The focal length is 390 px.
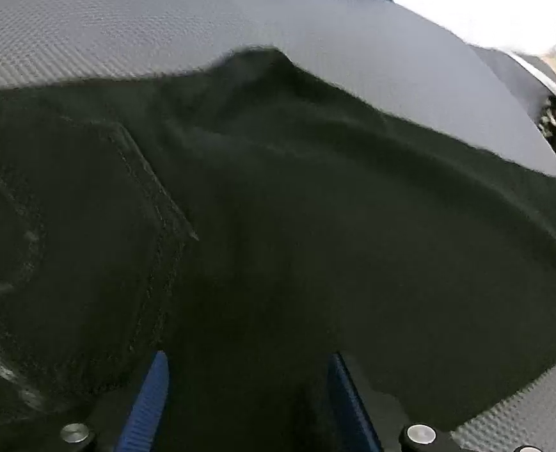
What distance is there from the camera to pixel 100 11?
246 millimetres

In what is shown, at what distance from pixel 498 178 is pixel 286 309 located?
249 mm

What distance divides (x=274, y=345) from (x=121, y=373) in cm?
5.8

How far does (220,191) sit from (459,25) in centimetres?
76.4

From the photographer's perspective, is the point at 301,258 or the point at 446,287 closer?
the point at 301,258

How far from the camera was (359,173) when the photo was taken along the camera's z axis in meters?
0.220

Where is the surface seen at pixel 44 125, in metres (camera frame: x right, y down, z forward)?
(-0.095, -0.043, 0.139)

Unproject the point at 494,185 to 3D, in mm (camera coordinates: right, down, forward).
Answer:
(175, -34, 284)

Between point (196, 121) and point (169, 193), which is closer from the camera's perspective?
point (169, 193)

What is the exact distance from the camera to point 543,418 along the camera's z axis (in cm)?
18.2

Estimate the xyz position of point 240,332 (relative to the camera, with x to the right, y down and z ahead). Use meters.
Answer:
(-0.014, 0.039, 0.142)

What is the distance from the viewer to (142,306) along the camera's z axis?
0.130 meters

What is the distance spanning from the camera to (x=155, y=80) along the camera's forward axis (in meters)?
0.183

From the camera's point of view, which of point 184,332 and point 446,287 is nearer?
point 184,332

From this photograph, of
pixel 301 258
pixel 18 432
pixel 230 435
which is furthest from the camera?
pixel 301 258

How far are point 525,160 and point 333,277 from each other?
36.9 centimetres

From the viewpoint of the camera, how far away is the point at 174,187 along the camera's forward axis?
0.526 ft

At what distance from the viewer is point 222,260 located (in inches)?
6.06

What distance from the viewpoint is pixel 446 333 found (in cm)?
18.4

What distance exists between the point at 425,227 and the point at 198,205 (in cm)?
13.2

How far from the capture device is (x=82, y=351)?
11.3 centimetres

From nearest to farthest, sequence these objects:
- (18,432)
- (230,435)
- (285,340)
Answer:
(18,432), (230,435), (285,340)

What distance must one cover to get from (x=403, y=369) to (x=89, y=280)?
135mm
